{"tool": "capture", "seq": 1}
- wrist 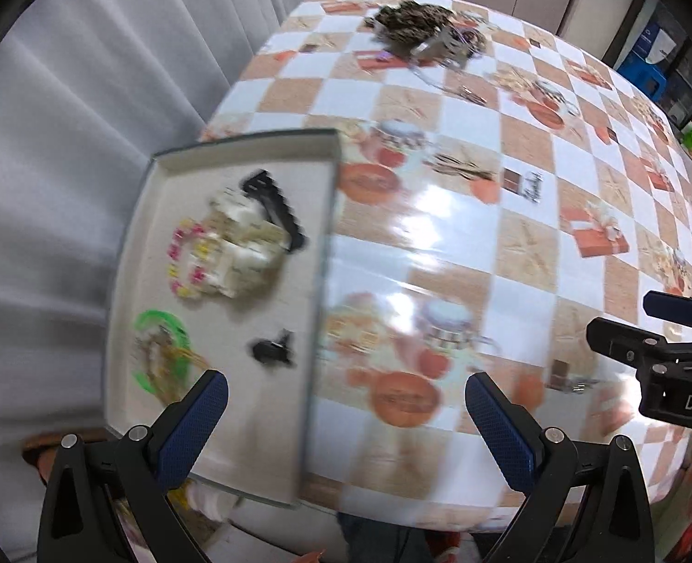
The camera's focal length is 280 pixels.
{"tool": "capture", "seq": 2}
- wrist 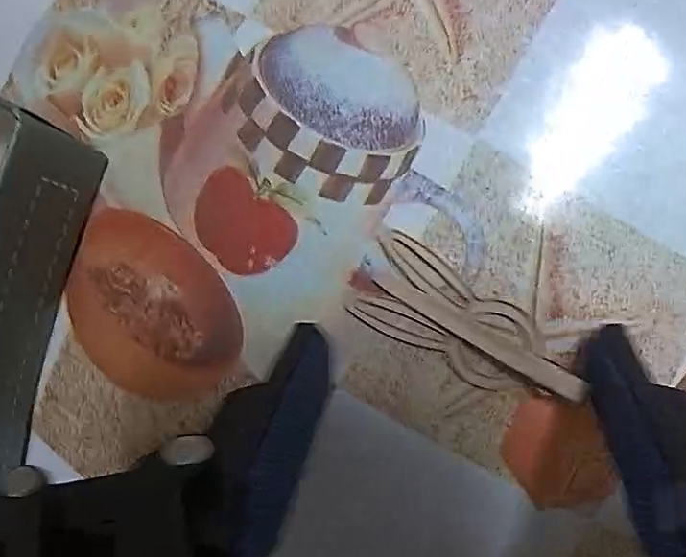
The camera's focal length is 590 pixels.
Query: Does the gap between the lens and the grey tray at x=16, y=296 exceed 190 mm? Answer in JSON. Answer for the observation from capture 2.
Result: {"result": false}
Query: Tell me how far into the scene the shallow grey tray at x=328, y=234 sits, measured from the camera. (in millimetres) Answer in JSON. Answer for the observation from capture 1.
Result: {"result_mm": 213}
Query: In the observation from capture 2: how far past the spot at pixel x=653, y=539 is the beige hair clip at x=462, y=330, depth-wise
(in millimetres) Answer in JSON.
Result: {"result_mm": 58}
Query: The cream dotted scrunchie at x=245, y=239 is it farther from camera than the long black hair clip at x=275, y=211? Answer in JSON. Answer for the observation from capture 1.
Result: {"result": false}
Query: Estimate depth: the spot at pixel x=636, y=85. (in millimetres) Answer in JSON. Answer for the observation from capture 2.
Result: {"result_mm": 121}
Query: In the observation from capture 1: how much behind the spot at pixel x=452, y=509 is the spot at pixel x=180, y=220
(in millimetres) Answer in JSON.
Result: {"result_mm": 84}
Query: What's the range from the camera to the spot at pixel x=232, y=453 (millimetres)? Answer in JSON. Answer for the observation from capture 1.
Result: {"result_mm": 194}
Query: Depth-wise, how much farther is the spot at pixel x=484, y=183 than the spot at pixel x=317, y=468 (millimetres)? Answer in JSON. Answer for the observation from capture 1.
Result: {"result_mm": 38}
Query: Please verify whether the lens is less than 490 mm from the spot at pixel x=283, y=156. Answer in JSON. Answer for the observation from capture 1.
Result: {"result": true}
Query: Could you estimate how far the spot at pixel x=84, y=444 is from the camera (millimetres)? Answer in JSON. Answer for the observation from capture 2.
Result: {"result_mm": 145}
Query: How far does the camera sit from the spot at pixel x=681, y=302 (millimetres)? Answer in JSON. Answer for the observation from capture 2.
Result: {"result_mm": 118}
